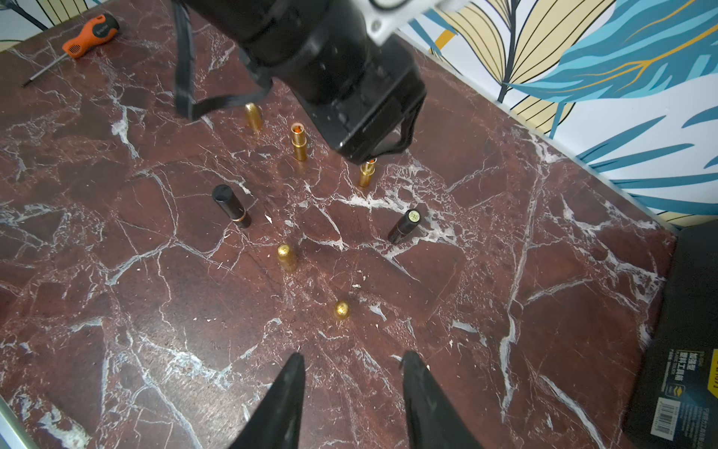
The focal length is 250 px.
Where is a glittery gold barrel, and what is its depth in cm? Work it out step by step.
Position in the image: (297, 128)
Edge pixels: (296, 122), (302, 161)
Size in the image = sqrt((302 - 296)^2 + (161 - 122)^2) = 39 px
Actual size ≈ 5.3 cm
Depth = focal length * actual size / size in the image = 250 * 5.3 / 39 = 34.0 cm
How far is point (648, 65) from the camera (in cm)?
33.6
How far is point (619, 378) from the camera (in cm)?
32.5
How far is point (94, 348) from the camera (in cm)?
27.3
